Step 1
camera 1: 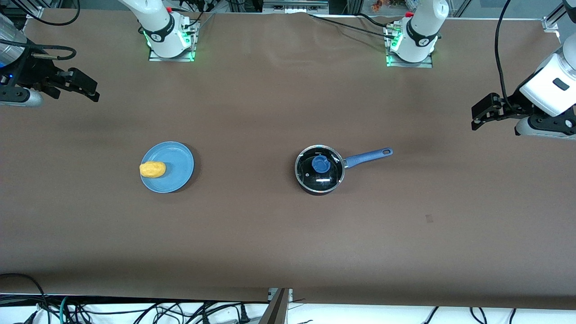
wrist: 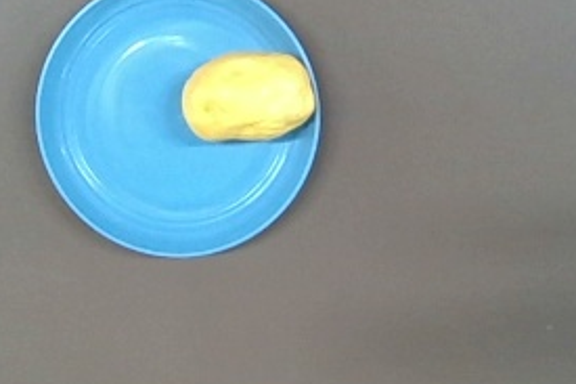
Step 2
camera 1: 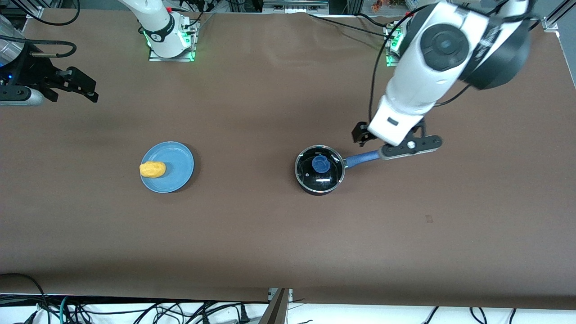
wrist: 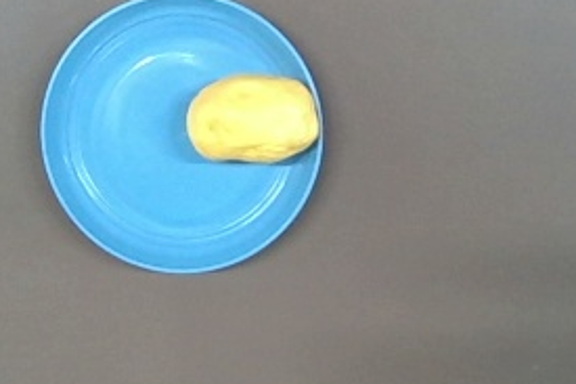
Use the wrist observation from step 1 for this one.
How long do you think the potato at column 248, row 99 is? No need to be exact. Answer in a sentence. It's about 9 cm long.
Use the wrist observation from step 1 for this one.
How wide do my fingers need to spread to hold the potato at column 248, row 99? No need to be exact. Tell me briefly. About 6 cm, judging by the image.
